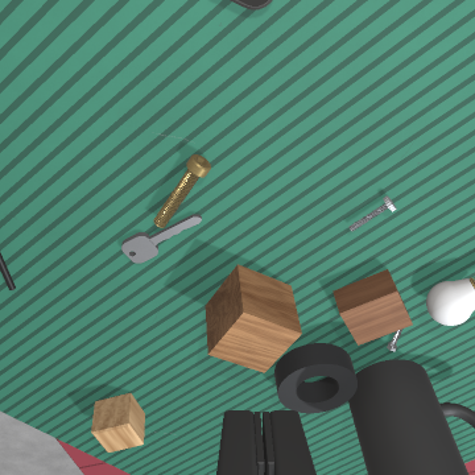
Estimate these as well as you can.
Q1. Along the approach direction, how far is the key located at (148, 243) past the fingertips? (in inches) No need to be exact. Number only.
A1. 7

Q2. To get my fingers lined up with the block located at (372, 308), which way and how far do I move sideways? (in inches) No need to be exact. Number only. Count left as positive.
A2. -3

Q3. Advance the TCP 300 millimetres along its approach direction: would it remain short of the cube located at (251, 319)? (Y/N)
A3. N

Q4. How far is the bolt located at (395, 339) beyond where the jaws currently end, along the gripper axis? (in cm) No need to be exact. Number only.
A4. 23

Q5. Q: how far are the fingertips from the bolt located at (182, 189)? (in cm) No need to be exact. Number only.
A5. 17

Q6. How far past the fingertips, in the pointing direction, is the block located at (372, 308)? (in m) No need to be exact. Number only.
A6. 0.19

